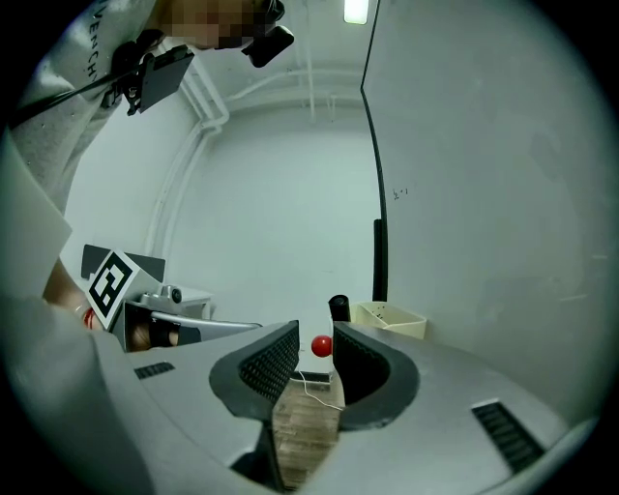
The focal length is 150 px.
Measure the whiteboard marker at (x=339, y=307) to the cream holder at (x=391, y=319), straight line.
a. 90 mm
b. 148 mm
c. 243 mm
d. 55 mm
b.
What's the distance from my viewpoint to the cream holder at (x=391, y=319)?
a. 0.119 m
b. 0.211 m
b.
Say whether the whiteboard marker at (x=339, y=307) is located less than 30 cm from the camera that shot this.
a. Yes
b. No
a.
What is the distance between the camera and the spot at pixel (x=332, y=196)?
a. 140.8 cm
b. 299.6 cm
a.
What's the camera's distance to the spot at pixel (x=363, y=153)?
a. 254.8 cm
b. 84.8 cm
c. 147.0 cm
c.
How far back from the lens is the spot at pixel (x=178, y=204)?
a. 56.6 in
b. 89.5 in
a.
